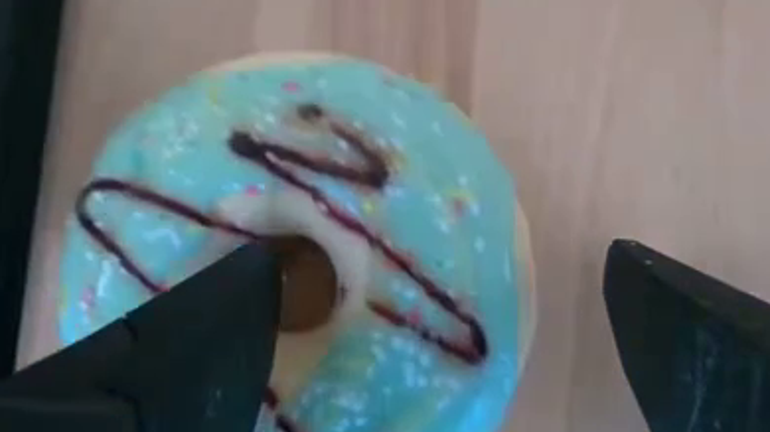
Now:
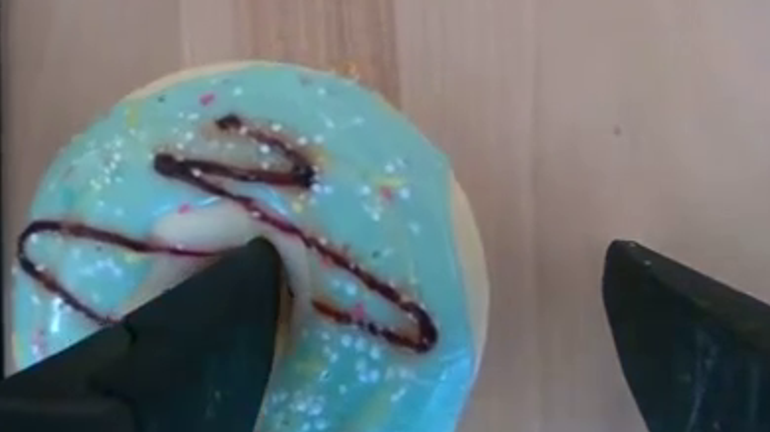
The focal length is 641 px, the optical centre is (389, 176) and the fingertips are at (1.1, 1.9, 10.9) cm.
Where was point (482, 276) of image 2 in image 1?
[532, 300]
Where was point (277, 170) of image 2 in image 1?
[352, 167]
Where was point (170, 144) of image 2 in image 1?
[249, 124]
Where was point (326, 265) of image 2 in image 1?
[388, 267]
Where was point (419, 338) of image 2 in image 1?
[470, 349]
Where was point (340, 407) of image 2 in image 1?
[382, 407]
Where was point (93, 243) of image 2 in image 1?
[157, 209]
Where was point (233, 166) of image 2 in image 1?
[309, 156]
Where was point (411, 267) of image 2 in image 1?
[471, 280]
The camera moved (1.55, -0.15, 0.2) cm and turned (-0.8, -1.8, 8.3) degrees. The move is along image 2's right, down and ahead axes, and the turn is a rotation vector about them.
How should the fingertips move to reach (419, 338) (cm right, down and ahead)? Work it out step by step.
In image 1: (470, 349)
Lens distortion: small
Corrected for the turn = (470, 349) rotated by (0.8, 1.8, -8.3) degrees = (514, 325)
Parallax in x = 514 − 419 = 95 px
Pixels from centre = 514 − 389 = 125 px
Depth = (focal length × move right − pixels from centre × move ahead) ÷ parallax = (641 × 1.55 − 125 × 0.2) ÷ 95 = (993.55 − 25) ÷ 95 = 968.55 ÷ 95 = 10.2 cm
Right of the camera = (x − centre x) × depth ÷ focal length = (419 − 389) × 10.2 ÷ 641 = 0.5 cm
Down from the camera = (y − centre y) × depth ÷ focal length = (338 − 176) × 10.2 ÷ 641 = 2.6 cm
Offset = (right, down, depth) − fingertips = (0.5, 2.6, 10.2) − (1.1, 1.9, 10.9) = (-0.6, 0.7, -0.7) cm
Between the fingers? yes
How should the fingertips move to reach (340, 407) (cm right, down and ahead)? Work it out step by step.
In image 1: (382, 407)
Lens distortion: small
Corrected for the turn = (382, 407) rotated by (0.8, 1.8, -8.3) degrees = (435, 394)
Parallax in x = 435 − 340 = 95 px
Pixels from centre = 435 − 389 = 46 px
Depth = (focal length × move right − pixels from centre × move ahead) ÷ parallax = (641 × 1.55 − 46 × 0.2) ÷ 95 = (993.55 − 9.2) ÷ 95 = 984.35 ÷ 95 = 10.4 cm
Right of the camera = (x − centre x) × depth ÷ focal length = (340 − 389) × 10.4 ÷ 641 = -0.8 cm
Down from the camera = (y − centre y) × depth ÷ focal length = (407 − 176) × 10.4 ÷ 641 = 3.7 cm
Offset = (right, down, depth) − fingertips = (-0.8, 3.7, 10.4) − (1.1, 1.9, 10.9) = (-1.9, 1.8, -0.5) cm
Between the fingers? maybe
